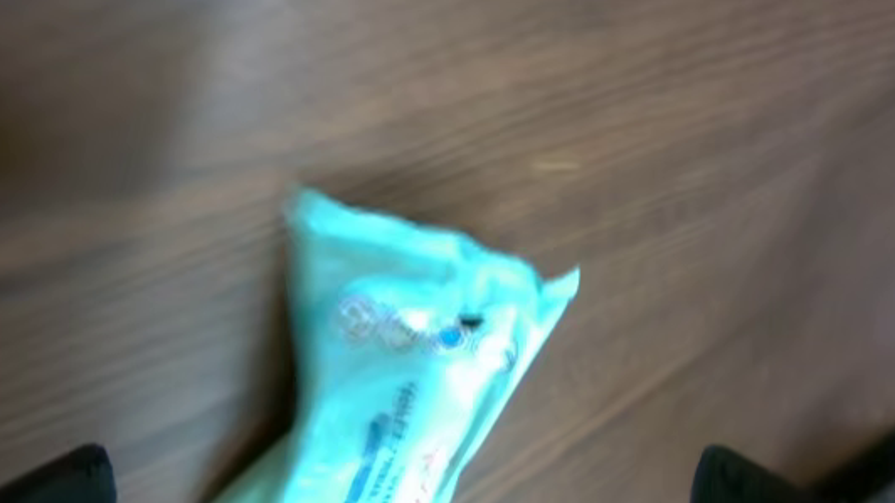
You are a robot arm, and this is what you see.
<question>Straight-line distance, gripper fingertips to the bag @ <428, 313>? Use a full sentence.</question>
<answer>The Euclidean distance from the gripper fingertips to the bag @ <428, 313> is 6.9 centimeters.</answer>
